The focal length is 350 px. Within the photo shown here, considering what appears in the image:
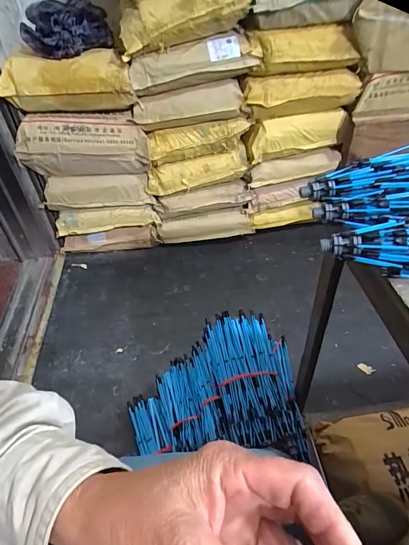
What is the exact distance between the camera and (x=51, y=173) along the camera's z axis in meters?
1.310

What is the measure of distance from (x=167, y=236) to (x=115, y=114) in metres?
0.520

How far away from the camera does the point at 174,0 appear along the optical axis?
1.066 m

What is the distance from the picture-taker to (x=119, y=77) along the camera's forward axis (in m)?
1.167

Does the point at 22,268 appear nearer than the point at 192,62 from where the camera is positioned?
No

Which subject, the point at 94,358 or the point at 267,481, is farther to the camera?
the point at 94,358

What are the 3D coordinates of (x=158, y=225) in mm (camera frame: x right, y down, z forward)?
(-197, -200, 1512)

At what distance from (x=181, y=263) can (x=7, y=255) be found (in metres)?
0.748

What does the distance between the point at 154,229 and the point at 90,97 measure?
555mm

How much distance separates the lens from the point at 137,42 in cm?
106.8

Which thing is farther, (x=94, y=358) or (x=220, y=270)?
(x=220, y=270)

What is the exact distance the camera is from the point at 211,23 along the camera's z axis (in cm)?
109.2

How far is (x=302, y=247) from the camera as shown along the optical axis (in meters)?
1.492

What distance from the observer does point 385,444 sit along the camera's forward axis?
0.771 meters

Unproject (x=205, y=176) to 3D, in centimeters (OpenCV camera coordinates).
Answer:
(0.3, -37.8, 140.2)

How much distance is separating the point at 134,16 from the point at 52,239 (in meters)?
0.874

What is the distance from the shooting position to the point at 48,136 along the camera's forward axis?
48.14 inches

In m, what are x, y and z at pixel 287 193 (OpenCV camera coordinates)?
(0.343, -0.329, 1.471)

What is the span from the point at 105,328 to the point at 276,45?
1124mm

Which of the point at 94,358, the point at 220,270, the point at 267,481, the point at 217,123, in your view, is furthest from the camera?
the point at 220,270

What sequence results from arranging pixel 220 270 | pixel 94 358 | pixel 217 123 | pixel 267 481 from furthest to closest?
pixel 220 270, pixel 217 123, pixel 94 358, pixel 267 481

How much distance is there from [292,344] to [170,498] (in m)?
1.122

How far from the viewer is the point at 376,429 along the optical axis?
2.645ft
